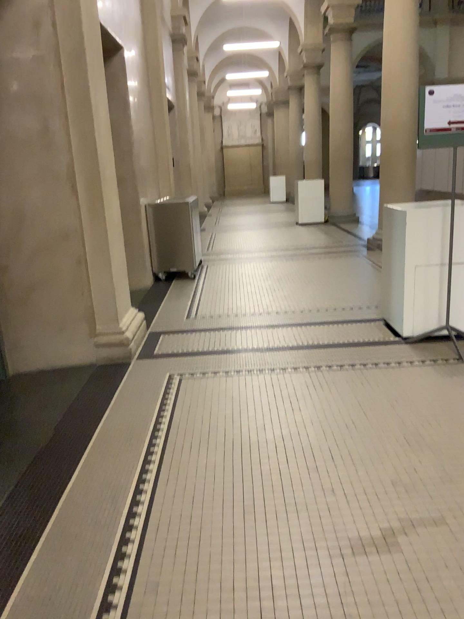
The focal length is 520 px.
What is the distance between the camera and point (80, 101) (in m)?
3.54

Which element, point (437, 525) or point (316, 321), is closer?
point (437, 525)

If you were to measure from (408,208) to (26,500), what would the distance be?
10.2 feet

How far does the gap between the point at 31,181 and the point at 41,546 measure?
2.43 metres

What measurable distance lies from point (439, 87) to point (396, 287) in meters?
1.47

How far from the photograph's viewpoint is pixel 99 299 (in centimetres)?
394

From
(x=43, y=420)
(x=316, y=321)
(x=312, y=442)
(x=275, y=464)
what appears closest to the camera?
(x=275, y=464)

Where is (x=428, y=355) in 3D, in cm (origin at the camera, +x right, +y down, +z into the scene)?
(140, 34, 372)

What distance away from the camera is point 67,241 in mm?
3721

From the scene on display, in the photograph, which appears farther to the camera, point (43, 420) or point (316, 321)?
point (316, 321)

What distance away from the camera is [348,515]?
2086mm

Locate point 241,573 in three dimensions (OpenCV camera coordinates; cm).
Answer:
(3, 93, 182)

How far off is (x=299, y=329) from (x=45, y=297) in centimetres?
207

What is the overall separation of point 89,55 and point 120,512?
2.94 m

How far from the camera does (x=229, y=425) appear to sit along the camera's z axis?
2.86 metres

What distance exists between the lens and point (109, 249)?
3.88 m

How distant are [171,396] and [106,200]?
157cm

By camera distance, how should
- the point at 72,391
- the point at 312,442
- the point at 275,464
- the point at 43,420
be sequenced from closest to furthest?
the point at 275,464 → the point at 312,442 → the point at 43,420 → the point at 72,391

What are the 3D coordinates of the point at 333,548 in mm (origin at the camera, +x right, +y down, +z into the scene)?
(372, 891, 1910)

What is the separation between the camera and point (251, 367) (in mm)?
3693

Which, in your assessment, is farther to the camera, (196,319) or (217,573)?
(196,319)

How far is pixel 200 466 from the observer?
2.48 metres

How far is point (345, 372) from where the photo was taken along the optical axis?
3.52 metres
